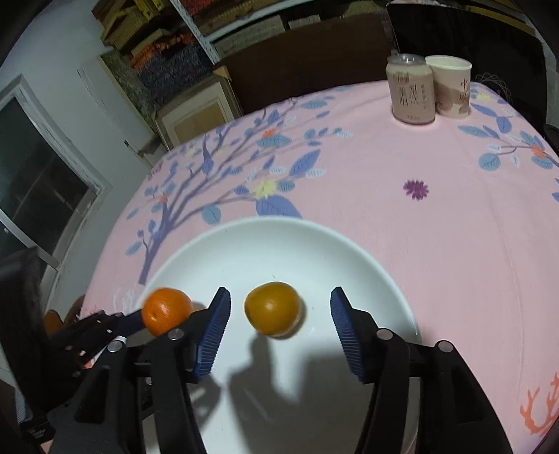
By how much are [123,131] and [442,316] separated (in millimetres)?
1657

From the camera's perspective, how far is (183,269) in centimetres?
20.4

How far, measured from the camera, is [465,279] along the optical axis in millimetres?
118

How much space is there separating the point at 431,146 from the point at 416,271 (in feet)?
0.53

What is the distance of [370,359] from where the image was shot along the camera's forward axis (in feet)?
0.21

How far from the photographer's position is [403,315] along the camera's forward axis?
0.10 metres

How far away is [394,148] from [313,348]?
0.23 metres

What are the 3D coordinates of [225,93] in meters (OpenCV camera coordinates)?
(-0.295, -0.733, 1.019)

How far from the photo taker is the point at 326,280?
153mm

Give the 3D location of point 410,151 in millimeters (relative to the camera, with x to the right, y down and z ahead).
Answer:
(152, -90, 212)

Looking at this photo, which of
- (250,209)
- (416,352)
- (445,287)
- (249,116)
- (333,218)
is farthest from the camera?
(249,116)

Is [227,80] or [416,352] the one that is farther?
[227,80]

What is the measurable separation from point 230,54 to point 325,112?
1.00 meters

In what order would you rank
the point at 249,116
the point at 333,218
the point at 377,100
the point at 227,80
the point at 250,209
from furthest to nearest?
the point at 227,80 → the point at 249,116 → the point at 377,100 → the point at 250,209 → the point at 333,218

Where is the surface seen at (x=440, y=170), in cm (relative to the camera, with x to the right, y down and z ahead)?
(16.9, -6.2, 18.0)

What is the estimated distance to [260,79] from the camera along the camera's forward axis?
963mm

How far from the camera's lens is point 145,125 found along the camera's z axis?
1.23m

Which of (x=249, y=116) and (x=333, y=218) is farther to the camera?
(x=249, y=116)

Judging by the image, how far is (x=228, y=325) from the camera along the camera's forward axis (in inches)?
6.74

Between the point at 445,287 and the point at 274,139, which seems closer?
the point at 445,287

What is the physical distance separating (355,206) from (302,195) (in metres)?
0.06

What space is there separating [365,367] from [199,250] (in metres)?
0.18

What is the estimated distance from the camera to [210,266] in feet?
0.66
